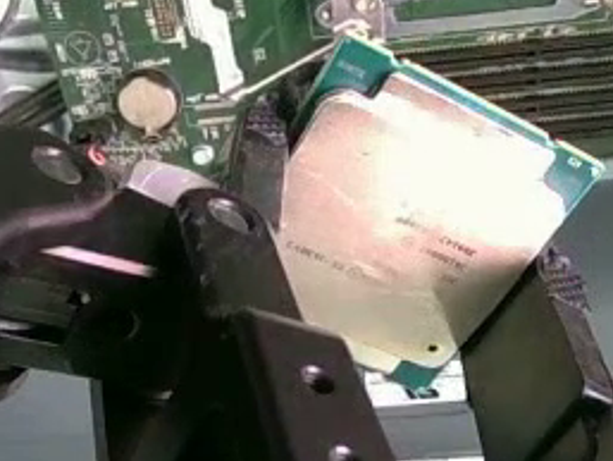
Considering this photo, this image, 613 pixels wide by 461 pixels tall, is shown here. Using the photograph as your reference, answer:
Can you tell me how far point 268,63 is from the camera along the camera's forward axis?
32.4 cm

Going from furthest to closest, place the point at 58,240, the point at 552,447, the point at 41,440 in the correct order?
1. the point at 41,440
2. the point at 552,447
3. the point at 58,240

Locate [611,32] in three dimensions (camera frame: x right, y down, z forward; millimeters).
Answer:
(101, -65, 311)

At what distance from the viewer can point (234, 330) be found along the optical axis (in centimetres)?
9.1

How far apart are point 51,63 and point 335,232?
225mm

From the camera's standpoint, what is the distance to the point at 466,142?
140 millimetres

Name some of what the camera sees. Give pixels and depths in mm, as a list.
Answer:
- cpu (430, 223): 145 mm

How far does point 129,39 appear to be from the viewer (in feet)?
1.059

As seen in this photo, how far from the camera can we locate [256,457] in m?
0.079

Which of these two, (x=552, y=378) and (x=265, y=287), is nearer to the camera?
(x=265, y=287)

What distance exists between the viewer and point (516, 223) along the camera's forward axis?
14.6 cm

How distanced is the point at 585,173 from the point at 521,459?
4.5 cm

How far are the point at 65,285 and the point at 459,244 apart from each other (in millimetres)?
66

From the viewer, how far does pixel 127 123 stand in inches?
13.36

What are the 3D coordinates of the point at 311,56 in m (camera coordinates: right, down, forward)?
(0.002, -0.058, 0.320)

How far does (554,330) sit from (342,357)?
55 millimetres

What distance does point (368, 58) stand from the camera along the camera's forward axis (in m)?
0.139

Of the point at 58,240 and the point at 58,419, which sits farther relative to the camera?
the point at 58,419
